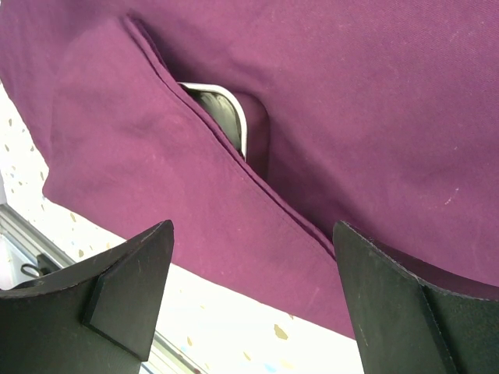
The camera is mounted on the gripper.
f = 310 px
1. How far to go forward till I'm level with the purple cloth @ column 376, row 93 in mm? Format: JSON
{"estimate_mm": 93}
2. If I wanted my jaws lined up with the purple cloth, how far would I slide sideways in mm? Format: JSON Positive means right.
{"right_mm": 79}
